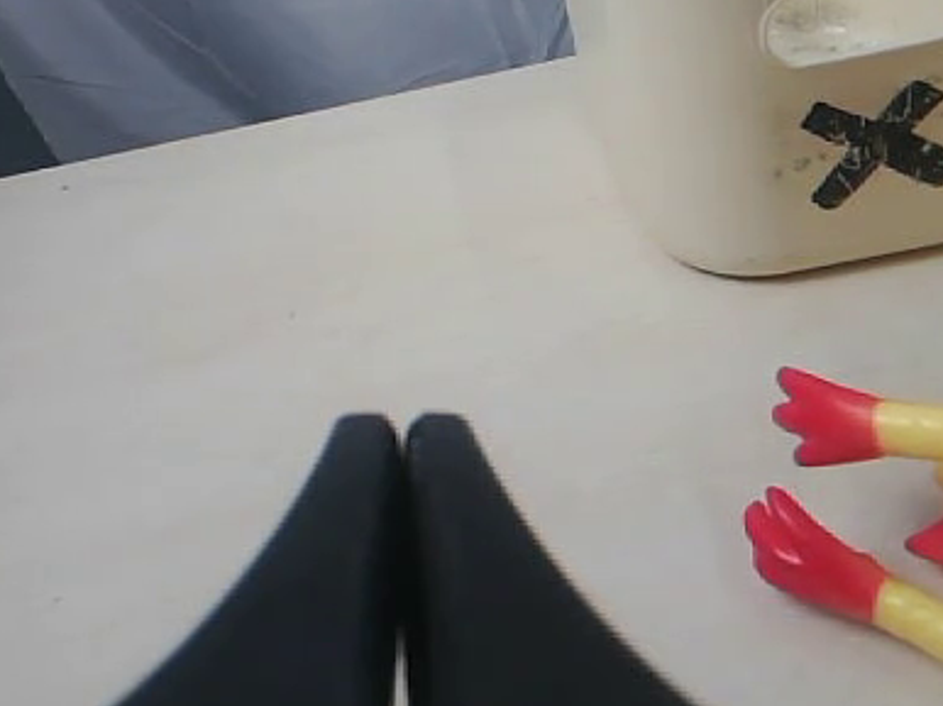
Q1. How far laterally do the gripper fingers have to travel to be aligned with the red feet @ [800, 555] (centimeters)? Number only. Use signs: + is right.
A1. 10.7

